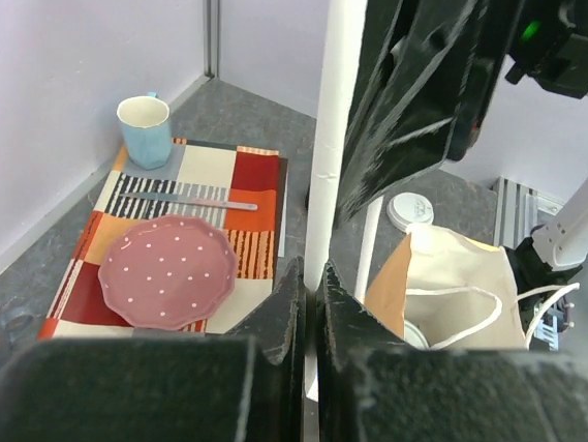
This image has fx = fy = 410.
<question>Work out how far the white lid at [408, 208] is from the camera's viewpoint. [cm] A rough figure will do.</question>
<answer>78 centimetres</answer>
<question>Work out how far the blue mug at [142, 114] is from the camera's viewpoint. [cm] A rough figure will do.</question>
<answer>70 centimetres</answer>
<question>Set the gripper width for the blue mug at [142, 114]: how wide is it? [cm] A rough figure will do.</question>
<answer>8 centimetres</answer>
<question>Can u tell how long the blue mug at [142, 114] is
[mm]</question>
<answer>126 millimetres</answer>
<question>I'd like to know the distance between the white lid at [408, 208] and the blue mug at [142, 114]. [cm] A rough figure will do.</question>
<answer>51 centimetres</answer>
